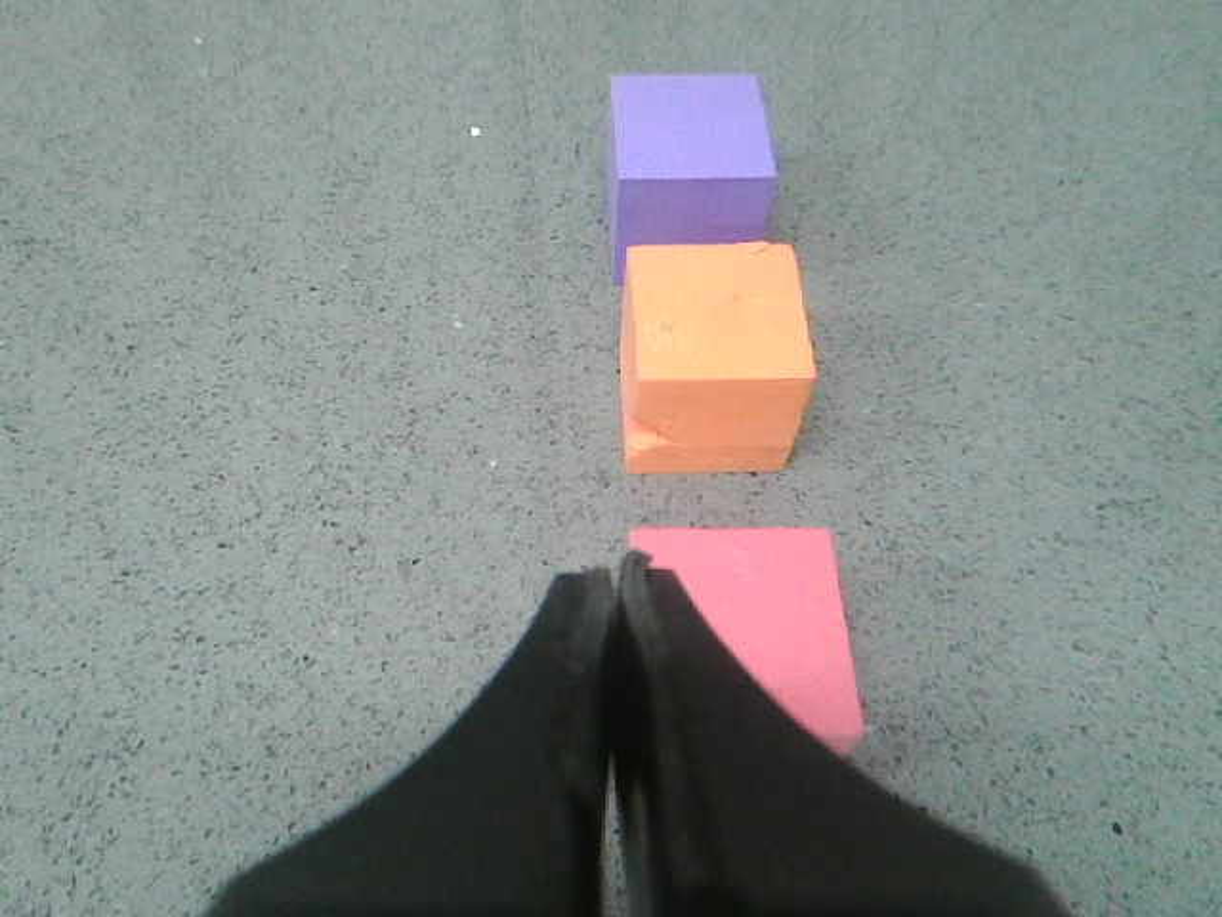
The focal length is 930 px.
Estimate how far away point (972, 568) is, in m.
0.335
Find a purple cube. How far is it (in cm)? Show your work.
Location: (690, 144)
Edges: (608, 179), (776, 179)
Apparent size = 776 − 608 = 168 px
Actual size ≈ 6.4 cm
Depth = focal length × actual size ÷ apparent size = 930 × 6.4 ÷ 168 = 35.4 cm
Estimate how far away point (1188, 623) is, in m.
0.326
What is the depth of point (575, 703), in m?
0.085
